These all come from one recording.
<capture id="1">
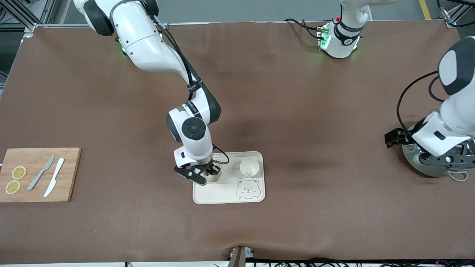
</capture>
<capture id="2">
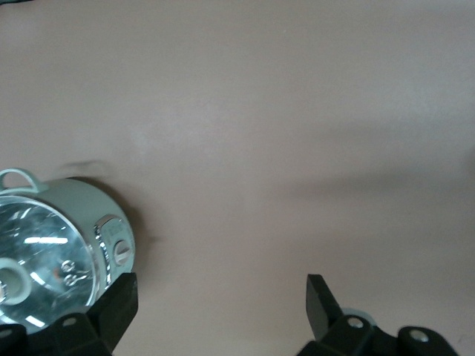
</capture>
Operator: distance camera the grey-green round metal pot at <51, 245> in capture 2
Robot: About 50 centimetres.
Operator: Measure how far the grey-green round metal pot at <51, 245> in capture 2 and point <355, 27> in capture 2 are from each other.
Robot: About 63 centimetres.
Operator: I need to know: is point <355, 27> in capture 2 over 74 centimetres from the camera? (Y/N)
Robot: N.
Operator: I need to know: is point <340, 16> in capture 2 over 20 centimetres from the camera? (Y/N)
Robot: Y.
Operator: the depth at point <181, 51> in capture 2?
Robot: About 49 centimetres.
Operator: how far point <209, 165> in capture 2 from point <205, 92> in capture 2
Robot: About 13 centimetres.
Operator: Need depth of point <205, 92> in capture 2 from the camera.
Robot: About 49 centimetres.
